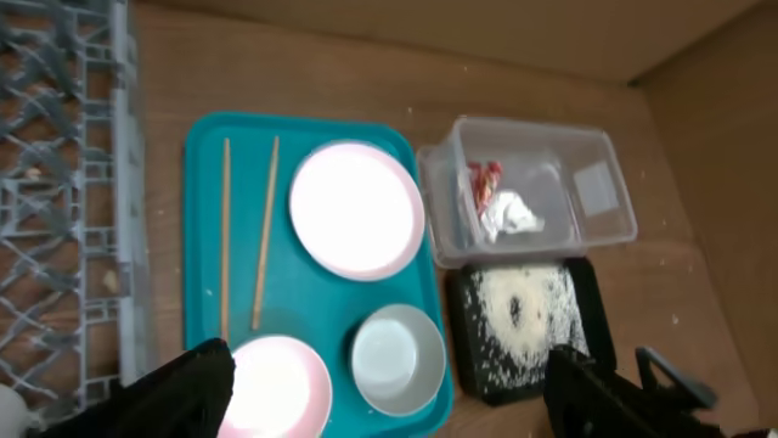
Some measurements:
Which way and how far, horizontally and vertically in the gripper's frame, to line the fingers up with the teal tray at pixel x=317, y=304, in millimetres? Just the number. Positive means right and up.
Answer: [-87, -227]
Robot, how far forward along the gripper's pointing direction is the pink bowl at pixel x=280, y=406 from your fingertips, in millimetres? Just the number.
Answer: 211
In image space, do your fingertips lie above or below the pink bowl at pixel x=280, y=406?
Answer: above
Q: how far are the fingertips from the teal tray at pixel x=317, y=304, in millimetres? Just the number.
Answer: 394
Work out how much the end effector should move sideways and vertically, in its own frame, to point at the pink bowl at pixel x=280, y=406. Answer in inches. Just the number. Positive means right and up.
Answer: [-4.5, -11.1]
